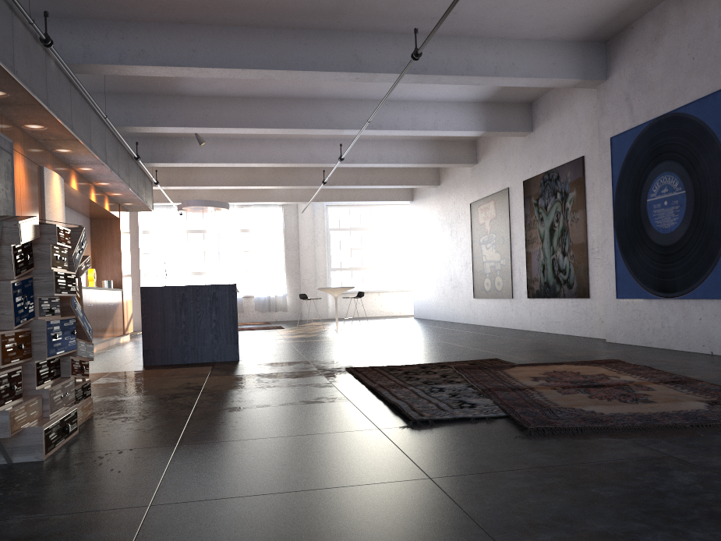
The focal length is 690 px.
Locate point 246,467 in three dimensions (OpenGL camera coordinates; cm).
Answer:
(-52, -90, -316)

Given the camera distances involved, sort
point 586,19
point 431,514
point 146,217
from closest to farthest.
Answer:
point 431,514 → point 586,19 → point 146,217

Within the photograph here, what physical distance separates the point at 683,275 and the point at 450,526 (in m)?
6.26

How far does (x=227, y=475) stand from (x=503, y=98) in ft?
32.3

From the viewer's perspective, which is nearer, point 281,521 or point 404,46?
point 281,521

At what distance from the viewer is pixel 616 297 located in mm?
8869

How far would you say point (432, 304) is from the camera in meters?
18.6

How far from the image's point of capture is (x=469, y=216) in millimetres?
15385

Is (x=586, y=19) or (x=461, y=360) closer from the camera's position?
(x=461, y=360)

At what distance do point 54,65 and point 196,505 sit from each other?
242 inches

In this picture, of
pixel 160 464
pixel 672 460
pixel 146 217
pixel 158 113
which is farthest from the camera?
pixel 146 217

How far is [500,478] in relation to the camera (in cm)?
276

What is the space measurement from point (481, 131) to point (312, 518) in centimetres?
1017

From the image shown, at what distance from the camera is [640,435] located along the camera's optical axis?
11.2 feet

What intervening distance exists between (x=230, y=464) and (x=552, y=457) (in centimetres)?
148

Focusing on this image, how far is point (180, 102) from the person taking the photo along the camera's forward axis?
11.0 m

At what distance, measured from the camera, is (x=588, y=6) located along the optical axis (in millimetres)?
7888

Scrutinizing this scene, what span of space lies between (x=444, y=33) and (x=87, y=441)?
6.64m

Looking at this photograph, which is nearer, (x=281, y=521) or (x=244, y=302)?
(x=281, y=521)

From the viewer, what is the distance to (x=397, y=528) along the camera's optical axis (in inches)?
87.8

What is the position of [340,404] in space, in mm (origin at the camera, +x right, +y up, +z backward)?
(-141, -944, -4829)

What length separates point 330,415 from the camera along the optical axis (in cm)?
443

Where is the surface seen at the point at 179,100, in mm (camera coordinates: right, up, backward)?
(-2805, 2642, -10959)
